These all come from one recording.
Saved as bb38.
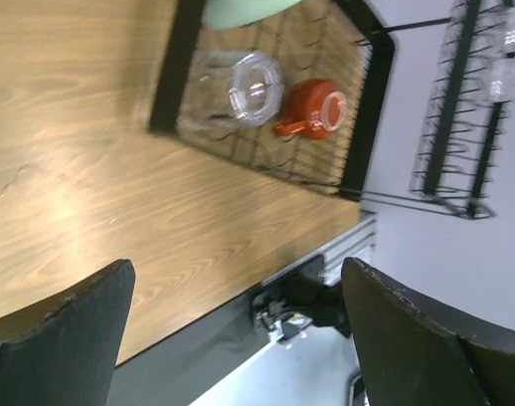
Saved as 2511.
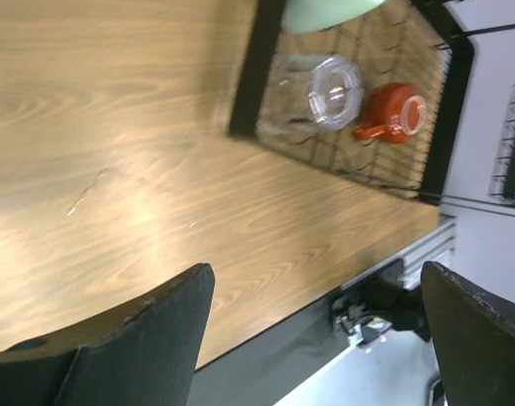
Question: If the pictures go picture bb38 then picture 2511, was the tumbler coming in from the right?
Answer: no

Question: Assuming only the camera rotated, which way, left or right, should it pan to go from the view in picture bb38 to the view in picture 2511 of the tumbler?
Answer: left

